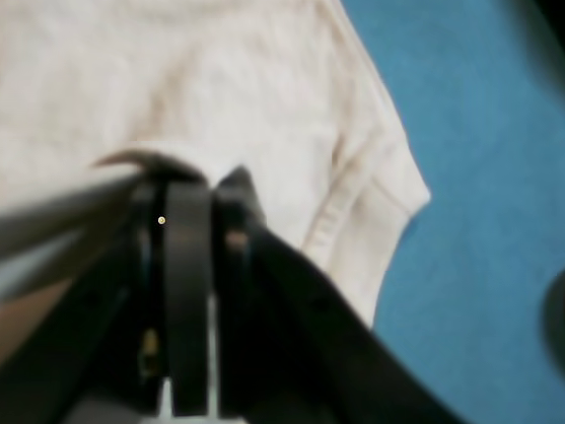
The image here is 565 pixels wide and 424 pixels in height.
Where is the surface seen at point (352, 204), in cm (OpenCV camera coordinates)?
(2.1, -0.2, 17.8)

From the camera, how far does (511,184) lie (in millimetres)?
198

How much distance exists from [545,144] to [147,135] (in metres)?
0.134

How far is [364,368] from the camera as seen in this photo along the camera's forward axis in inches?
2.73

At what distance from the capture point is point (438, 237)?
18.6 cm

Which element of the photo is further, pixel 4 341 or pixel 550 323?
pixel 550 323

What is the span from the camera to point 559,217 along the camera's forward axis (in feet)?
0.650

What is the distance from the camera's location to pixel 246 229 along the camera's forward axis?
97mm

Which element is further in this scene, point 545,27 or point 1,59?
point 545,27

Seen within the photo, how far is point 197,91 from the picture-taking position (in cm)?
17.8

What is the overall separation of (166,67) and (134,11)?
0.074 ft

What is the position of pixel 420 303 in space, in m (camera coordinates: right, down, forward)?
(0.042, 0.029, 0.178)

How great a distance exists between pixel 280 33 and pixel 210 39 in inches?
0.94

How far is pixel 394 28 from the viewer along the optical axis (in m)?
0.205

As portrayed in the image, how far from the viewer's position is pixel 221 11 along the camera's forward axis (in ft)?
0.625

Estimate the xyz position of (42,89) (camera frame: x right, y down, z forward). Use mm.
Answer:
(-76, -39, 169)

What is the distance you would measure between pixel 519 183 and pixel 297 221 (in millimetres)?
79

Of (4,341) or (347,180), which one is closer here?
(4,341)

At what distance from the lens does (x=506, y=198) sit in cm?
19.6

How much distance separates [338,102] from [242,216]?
9.8 cm

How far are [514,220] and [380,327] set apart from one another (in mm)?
59
